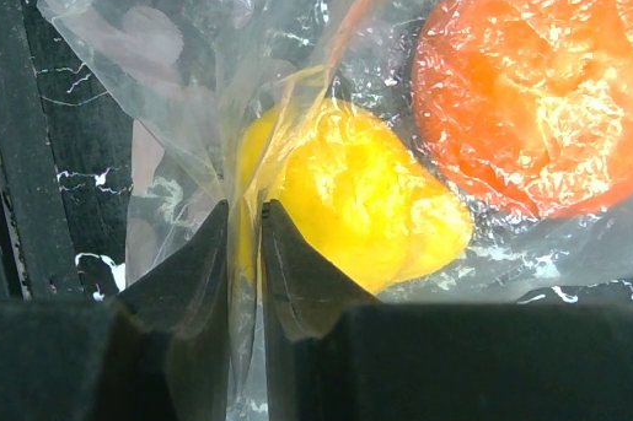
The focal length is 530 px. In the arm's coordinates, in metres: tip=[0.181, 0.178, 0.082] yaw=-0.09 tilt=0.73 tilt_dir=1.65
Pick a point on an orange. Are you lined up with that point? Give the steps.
Orange: pixel (547, 65)
Going straight down, the gripper lands at: (247, 209)
Error right in the image ≈ 0.084 m
Error up in the image ≈ 0.040 m
Image right, in the arm's axes = (cos(yaw), sin(yaw)) = (cos(-0.09), sin(-0.09)) = (0.996, -0.090)
Image up, in the arm's axes = (-sin(yaw), cos(yaw)) = (0.090, 0.996)
Move = error right × image right + error up × image up = 0.084 × (0.996, -0.090) + 0.040 × (0.090, 0.996) = (0.087, 0.032) m
New position = tip + move = (0.181, 0.178) + (0.087, 0.032) = (0.268, 0.210) m
Length of the move = √(0.087² + 0.032²) = 0.093 m
Lined up (within 0.02 m)? 0.093 ≥ 0.02, so no
